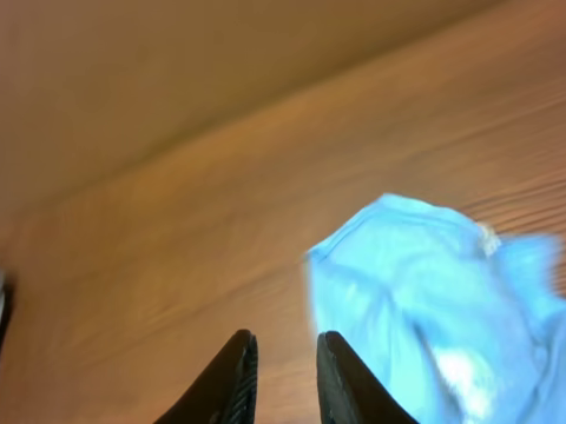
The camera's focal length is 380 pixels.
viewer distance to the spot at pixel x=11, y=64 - 0.45 m
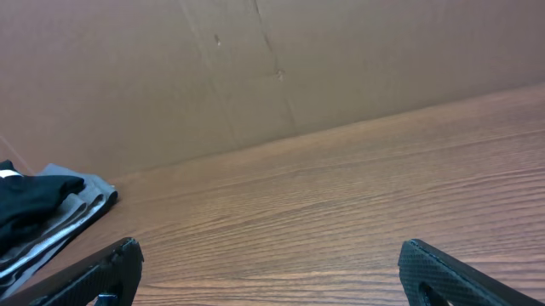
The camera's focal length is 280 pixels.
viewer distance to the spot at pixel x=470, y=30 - 0.50 m
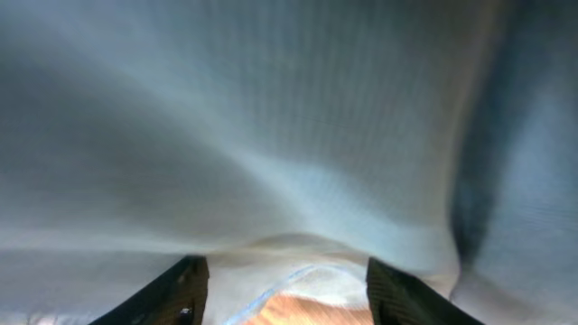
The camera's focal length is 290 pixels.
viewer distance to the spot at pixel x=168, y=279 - 0.07 m
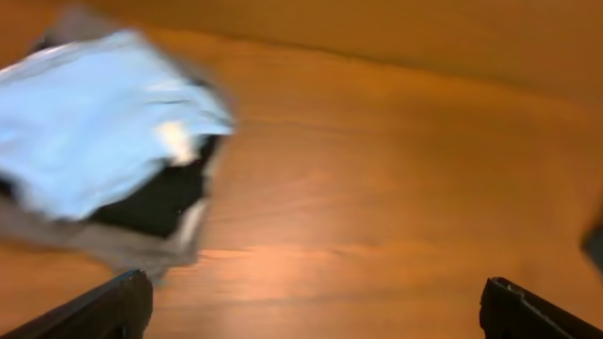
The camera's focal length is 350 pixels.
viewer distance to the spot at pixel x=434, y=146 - 0.68 m
